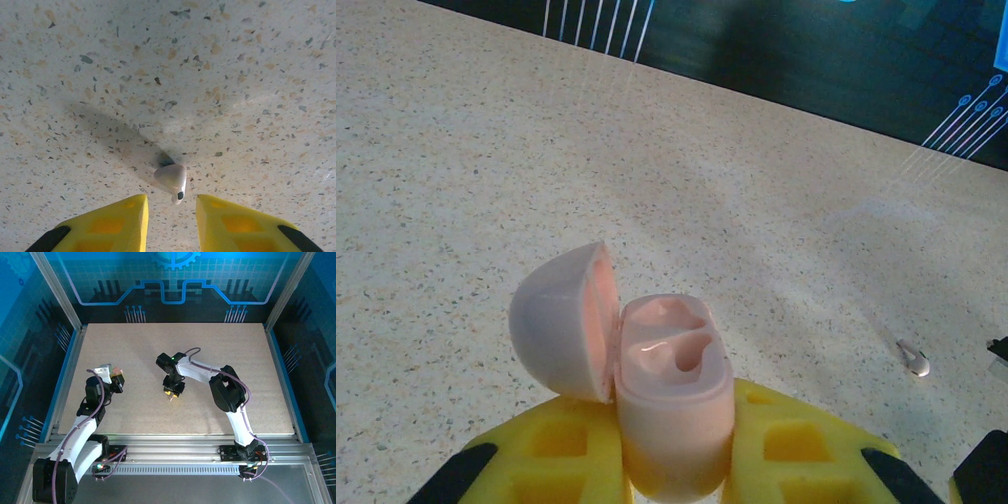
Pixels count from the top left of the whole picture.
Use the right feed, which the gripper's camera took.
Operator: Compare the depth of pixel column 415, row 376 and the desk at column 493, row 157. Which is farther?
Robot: the desk at column 493, row 157
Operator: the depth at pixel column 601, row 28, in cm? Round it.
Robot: approx. 48 cm
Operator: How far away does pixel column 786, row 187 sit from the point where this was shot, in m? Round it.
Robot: approx. 0.45 m
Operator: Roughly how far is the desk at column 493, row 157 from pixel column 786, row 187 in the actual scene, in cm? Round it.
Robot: approx. 30 cm
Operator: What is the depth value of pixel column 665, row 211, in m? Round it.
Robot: approx. 0.36 m
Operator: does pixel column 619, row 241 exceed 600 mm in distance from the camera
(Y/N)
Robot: N
